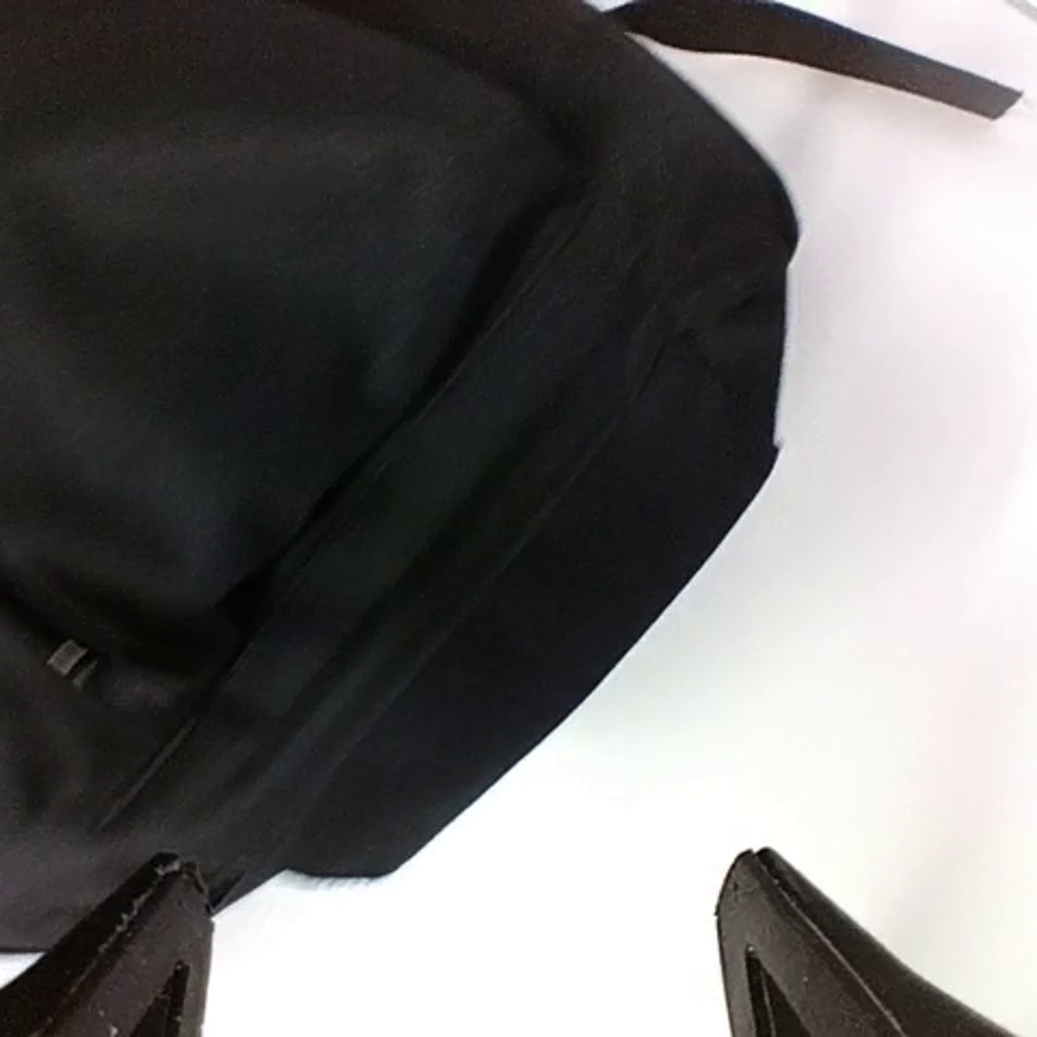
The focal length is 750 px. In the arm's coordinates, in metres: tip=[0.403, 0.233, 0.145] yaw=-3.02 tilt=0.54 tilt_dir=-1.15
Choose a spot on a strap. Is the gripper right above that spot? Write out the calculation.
Strap: pixel (835, 55)
Where the gripper would land: (555, 698)
Offset right in the image ≈ 0.114 m
Offset up in the image ≈ 0.230 m
Image right, in the arm's axes = (cos(yaw), sin(yaw)) = (cos(-3.02), sin(-3.02)) = (-0.993, -0.121)
Image up, in the arm's axes = (-sin(yaw), cos(yaw)) = (0.121, -0.993)
Move = offset right × image right + offset up × image up = 0.114 × (-0.993, -0.121) + 0.230 × (0.121, -0.993) = (-0.085, -0.242) m
Goal = tip + move = (0.403, 0.233) + (-0.085, -0.242) = (0.318, -0.009) m
Distance to move = √((-0.085)² + (-0.242)²) = 0.256 m
Lined up (within 0.02 m)? 0.256 ≥ 0.02, so no
